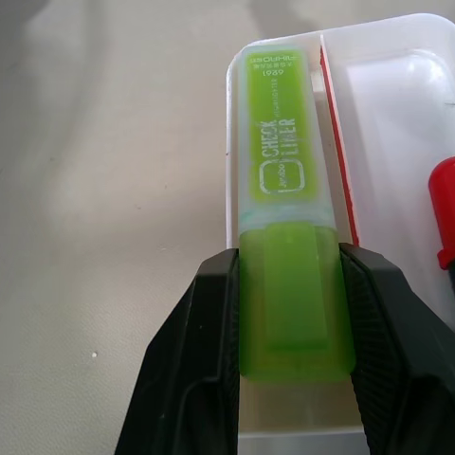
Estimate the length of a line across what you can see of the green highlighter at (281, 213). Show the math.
Physical span ≈ 2.4 cm
Edge pixels: (239, 214), (332, 213)
Span in pixels = √((332 − 239)² + (214 − 213)²) = 93 px
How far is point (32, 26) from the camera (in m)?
0.215
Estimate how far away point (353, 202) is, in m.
0.124
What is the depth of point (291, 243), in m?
0.088
